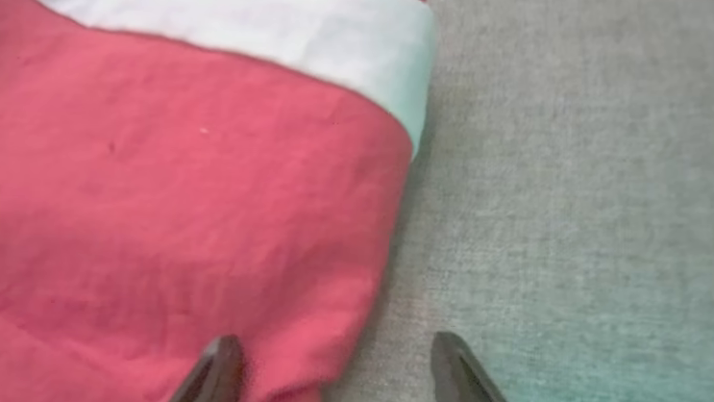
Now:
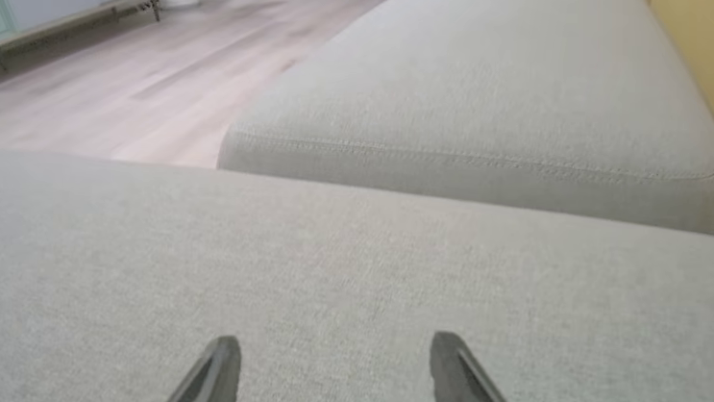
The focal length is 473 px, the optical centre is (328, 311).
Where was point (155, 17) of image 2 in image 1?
out of view
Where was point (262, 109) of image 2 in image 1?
out of view
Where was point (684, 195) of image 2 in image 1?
out of view
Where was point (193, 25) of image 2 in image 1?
out of view
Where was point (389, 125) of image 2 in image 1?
out of view
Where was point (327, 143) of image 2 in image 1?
out of view
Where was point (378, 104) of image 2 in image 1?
out of view
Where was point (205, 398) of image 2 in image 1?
on the gripper
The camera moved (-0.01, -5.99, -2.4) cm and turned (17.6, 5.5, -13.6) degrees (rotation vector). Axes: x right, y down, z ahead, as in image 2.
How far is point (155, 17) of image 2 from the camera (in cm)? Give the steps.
In image 1: out of view, so can't triangulate
Estimated depth ≈ 284.9 cm
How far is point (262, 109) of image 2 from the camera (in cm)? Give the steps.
In image 1: out of view, so can't triangulate
Estimated depth ≈ 56.5 cm
